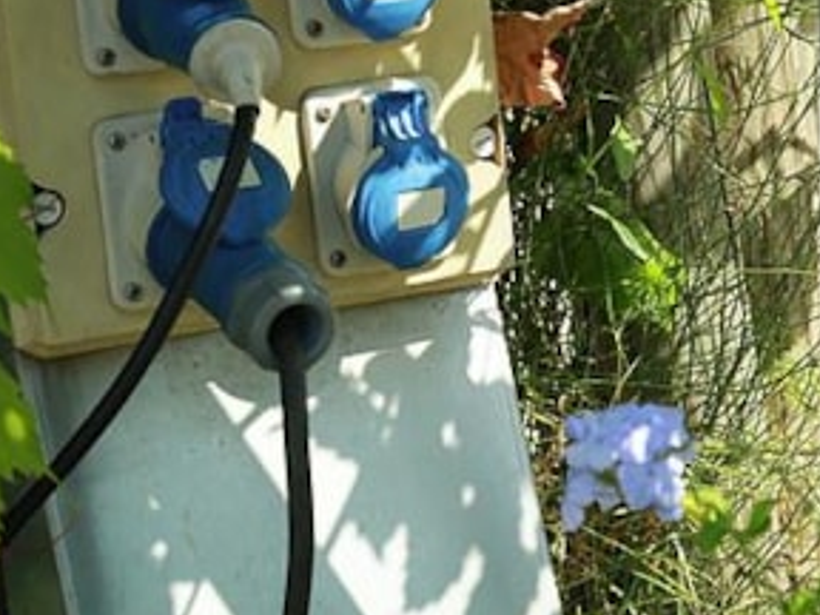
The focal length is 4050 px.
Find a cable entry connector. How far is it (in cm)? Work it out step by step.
Position in the image: (240, 240)
Edges: (166, 106), (308, 365)
Size in the image = sqrt((308 - 166)**2 + (365 - 106)**2) = 295 px
Actual size ~ 12.3 cm
Depth = focal length * actual size / size in the image = 4050 * 12.3 / 295 = 168.9 cm
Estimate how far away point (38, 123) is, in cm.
168.3
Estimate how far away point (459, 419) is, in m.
1.816
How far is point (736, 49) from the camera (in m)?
2.048
